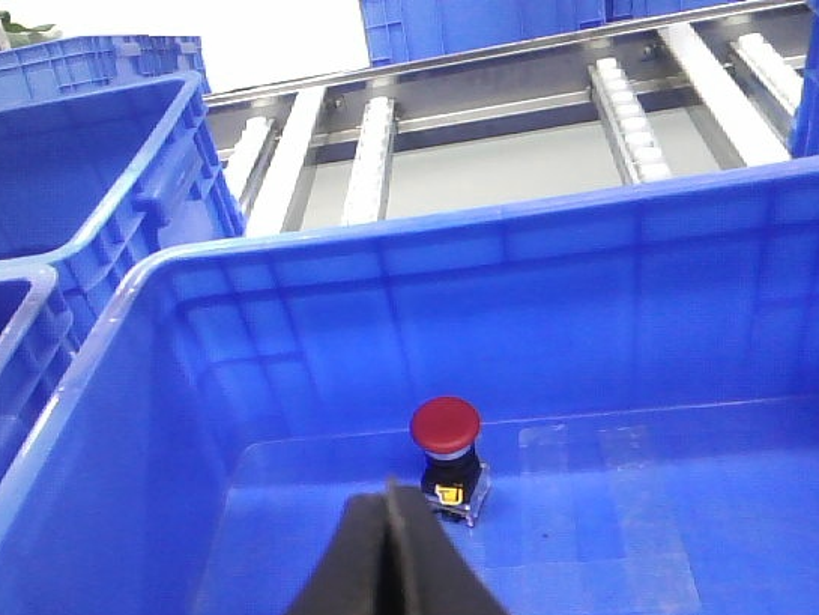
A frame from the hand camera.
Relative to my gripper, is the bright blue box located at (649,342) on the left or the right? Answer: right
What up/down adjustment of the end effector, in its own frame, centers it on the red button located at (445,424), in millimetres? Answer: 113 millimetres down
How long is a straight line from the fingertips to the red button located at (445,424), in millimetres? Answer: 292 millimetres
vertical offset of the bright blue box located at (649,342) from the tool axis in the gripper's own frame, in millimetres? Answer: 83 millimetres down
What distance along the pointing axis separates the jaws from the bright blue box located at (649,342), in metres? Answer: 0.316 metres
